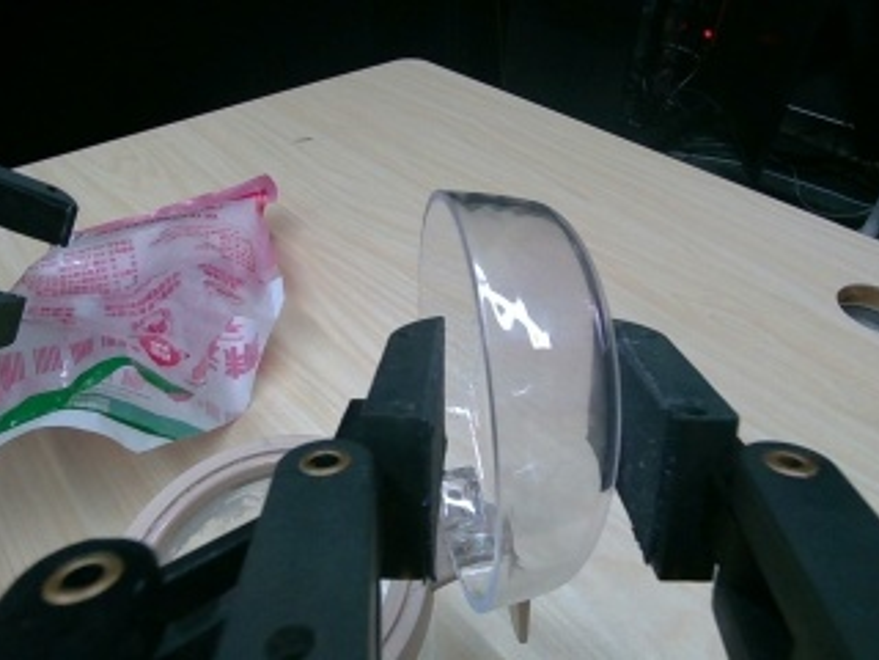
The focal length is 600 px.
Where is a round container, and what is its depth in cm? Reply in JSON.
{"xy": [509, 287], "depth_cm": 8.9}
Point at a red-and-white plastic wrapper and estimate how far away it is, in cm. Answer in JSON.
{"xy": [130, 361], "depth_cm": 24.2}
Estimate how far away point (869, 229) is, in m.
1.486
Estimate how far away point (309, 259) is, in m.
0.394
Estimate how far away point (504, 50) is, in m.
1.583
